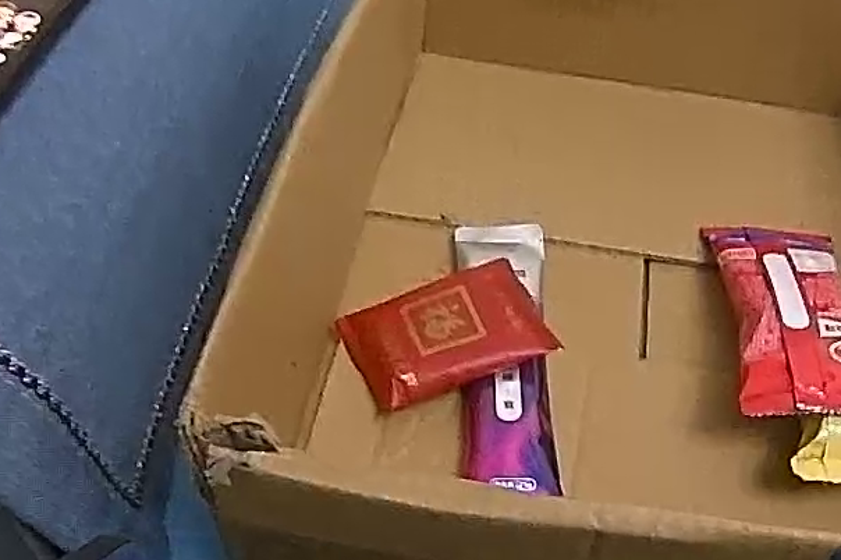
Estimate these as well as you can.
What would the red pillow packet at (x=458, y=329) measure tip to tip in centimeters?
7.6
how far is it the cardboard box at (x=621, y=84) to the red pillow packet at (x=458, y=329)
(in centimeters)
21.6
